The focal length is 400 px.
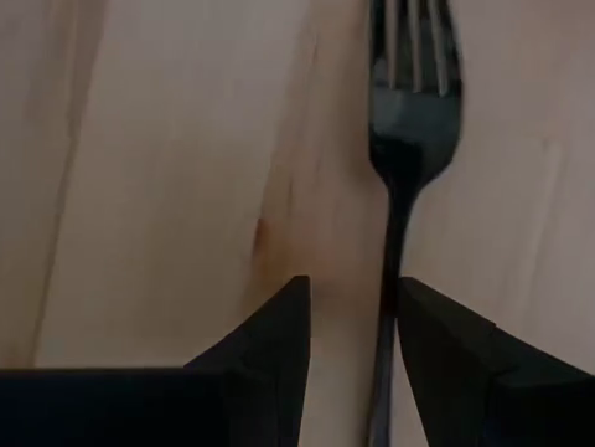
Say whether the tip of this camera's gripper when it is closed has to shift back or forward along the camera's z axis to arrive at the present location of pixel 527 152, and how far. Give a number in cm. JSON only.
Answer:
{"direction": "forward", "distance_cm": 2.0}

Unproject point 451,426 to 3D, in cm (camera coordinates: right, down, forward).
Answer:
(2.8, 3.7, 7.1)

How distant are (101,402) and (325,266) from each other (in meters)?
0.09

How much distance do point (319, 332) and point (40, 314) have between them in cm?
7.3

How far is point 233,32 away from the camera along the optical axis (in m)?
0.11

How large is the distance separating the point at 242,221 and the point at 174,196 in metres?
0.02

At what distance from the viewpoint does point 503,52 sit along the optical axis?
123mm

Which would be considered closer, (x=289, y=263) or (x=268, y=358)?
(x=268, y=358)

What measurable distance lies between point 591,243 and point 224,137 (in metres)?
0.13

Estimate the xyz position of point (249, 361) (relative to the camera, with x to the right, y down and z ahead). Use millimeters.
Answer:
(-7, 21, 60)

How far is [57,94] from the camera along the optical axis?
0.328 feet

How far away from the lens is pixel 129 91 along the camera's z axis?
0.10m

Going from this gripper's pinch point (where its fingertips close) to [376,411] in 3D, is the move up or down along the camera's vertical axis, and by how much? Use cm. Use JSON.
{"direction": "down", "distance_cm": 3.9}

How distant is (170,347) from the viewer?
11.1 centimetres

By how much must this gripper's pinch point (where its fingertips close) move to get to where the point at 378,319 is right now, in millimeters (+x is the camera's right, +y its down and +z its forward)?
(7, 10, 14)

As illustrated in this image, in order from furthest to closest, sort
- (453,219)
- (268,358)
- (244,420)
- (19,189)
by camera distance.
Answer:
(453,219) → (19,189) → (268,358) → (244,420)

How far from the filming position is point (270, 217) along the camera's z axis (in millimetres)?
113

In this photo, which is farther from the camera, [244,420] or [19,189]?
[19,189]

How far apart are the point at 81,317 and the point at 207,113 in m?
0.06

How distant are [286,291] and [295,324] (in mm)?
16

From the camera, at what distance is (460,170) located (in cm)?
12.4

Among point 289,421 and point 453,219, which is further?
point 453,219

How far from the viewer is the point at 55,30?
98 millimetres

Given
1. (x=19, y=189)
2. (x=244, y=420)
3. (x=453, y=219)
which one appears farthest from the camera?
(x=453, y=219)

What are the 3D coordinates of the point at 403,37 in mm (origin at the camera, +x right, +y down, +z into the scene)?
(28, -49, 105)

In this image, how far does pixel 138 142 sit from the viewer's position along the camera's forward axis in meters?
0.10

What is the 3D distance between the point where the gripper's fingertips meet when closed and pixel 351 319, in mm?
16
